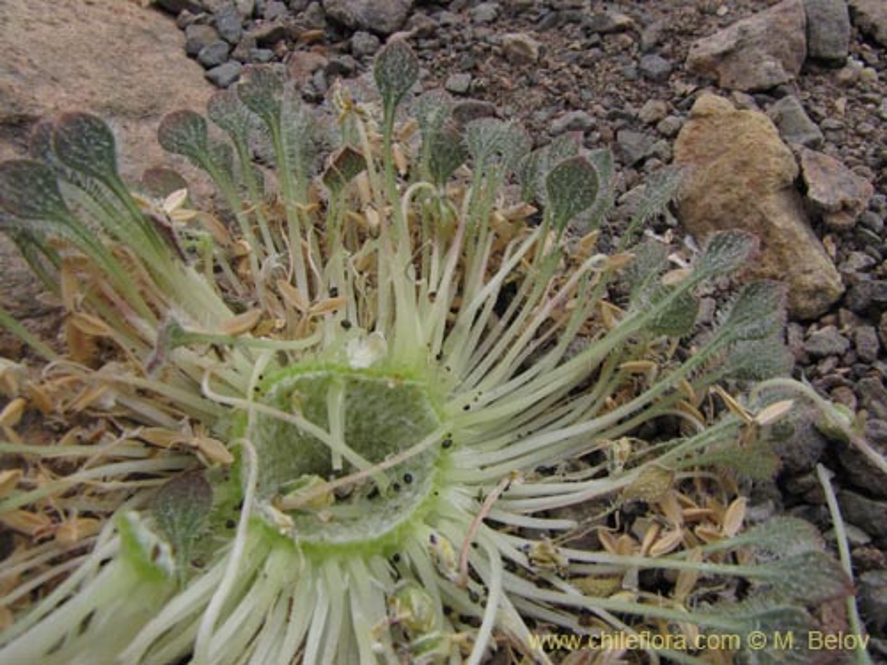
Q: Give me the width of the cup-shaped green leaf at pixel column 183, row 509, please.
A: 0.9 cm
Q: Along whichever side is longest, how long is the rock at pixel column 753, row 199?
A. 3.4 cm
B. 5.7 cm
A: B. 5.7 cm
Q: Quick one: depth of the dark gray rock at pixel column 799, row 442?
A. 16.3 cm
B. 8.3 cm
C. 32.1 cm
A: C. 32.1 cm
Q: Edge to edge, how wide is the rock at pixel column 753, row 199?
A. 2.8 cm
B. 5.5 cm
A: A. 2.8 cm
